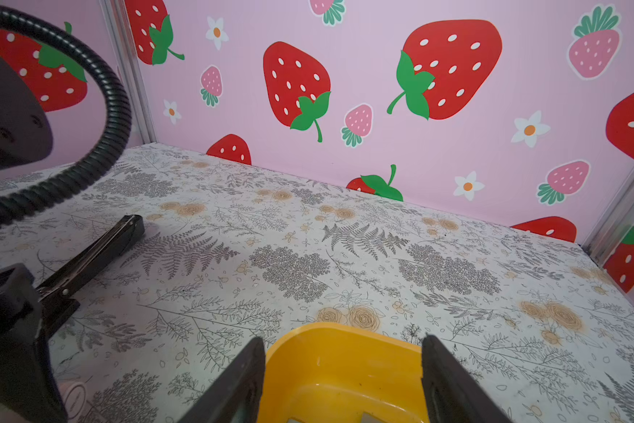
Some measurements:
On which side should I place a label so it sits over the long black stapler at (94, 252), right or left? left
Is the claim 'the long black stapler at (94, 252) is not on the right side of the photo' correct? yes
